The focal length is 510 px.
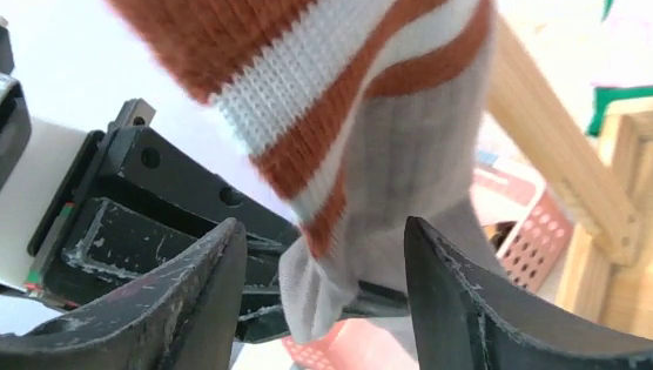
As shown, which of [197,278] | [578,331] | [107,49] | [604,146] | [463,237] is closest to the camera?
[578,331]

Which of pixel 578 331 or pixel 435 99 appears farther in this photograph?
pixel 435 99

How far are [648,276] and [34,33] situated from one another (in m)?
0.708

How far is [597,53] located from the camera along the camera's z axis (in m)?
0.557

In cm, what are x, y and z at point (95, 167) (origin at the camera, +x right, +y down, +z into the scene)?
(-8.0, -0.6, 17.8)

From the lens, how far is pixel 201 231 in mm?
189

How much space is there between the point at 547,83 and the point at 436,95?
255 millimetres

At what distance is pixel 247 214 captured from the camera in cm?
19.4

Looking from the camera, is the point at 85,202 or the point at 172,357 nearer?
the point at 172,357

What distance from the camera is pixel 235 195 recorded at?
19.7 cm

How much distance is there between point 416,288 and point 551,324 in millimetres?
52

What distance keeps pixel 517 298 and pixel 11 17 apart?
2.299ft

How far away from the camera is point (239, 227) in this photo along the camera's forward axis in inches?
5.31

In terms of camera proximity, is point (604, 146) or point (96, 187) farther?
point (604, 146)

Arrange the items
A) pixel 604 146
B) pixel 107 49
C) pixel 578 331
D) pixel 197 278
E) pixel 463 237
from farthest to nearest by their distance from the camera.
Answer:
pixel 107 49 → pixel 604 146 → pixel 463 237 → pixel 197 278 → pixel 578 331

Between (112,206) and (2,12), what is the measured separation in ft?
1.899

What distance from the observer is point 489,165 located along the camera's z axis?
486 millimetres

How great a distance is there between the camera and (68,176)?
0.180m

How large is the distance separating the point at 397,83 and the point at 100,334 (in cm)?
7.3

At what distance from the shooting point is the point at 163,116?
2.352 feet

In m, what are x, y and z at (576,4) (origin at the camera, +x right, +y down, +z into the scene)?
(0.316, -0.229, 0.620)

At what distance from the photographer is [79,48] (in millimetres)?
649

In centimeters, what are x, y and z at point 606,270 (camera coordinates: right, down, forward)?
(23.4, 7.1, 42.1)
